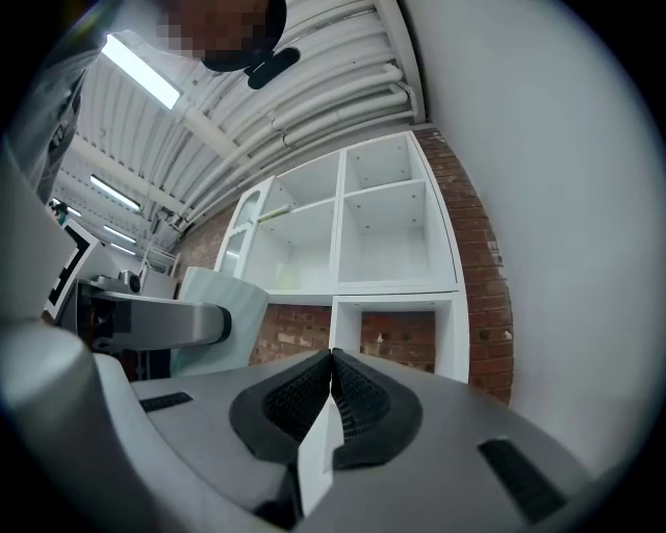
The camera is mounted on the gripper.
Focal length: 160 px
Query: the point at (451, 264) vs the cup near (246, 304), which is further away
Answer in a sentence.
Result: Of the point at (451, 264) and the cup near (246, 304), the one farther from the camera is the point at (451, 264).
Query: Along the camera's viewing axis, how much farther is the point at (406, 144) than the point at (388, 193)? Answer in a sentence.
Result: The extra depth of the point at (406, 144) over the point at (388, 193) is 7.3cm.
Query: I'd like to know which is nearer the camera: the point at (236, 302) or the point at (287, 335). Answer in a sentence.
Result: Measured from the camera, the closer of the point at (236, 302) and the point at (287, 335) is the point at (236, 302).
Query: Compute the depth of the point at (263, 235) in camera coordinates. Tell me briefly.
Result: From the lens, the point at (263, 235) is about 68.1cm away.
